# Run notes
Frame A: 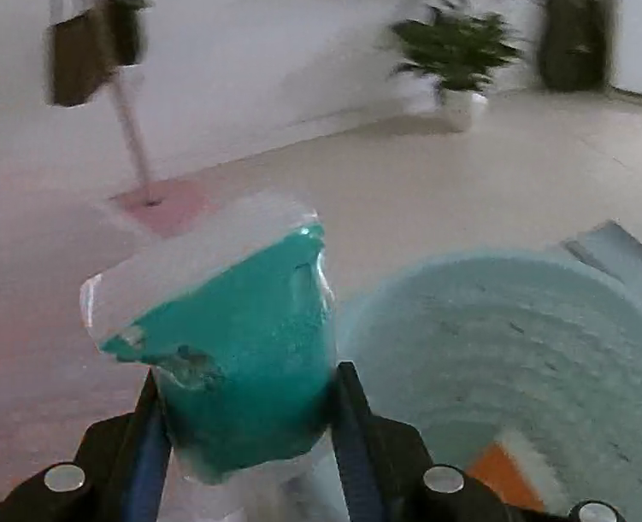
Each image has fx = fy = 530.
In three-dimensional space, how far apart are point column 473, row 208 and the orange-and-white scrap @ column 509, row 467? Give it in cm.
124.2 centimeters

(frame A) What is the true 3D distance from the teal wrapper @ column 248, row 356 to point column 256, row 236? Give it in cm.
2.3 centimeters

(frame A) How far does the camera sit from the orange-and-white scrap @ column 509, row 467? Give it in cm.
41.4 centimeters

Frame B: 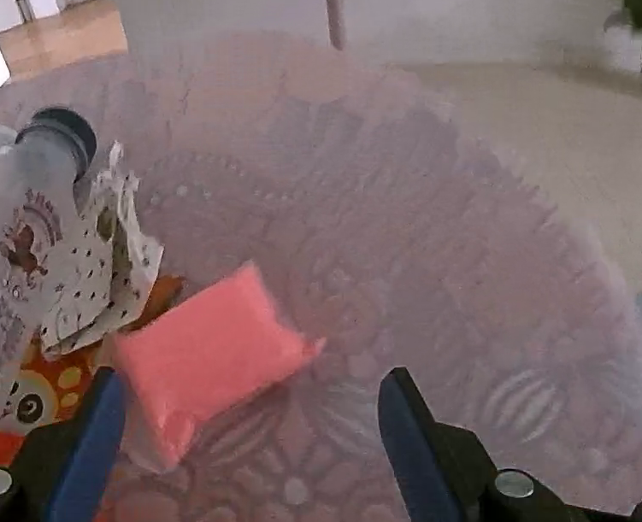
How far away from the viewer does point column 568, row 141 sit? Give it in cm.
142.8 centimeters

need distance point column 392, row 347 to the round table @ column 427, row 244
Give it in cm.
5.0 centimeters

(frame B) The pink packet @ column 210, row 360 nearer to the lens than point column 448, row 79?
yep

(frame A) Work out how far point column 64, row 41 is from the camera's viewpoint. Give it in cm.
121.2 centimeters

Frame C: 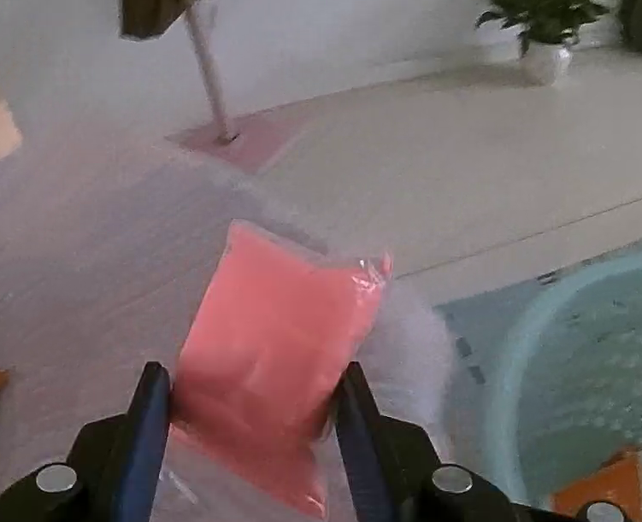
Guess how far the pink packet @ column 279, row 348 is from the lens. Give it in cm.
11.4 centimeters

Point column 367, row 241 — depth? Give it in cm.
131.0 centimeters

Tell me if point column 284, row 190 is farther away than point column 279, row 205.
yep

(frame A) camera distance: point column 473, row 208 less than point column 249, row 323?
nope

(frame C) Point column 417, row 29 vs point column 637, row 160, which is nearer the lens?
point column 637, row 160

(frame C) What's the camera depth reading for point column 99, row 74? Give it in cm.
155.9 centimeters

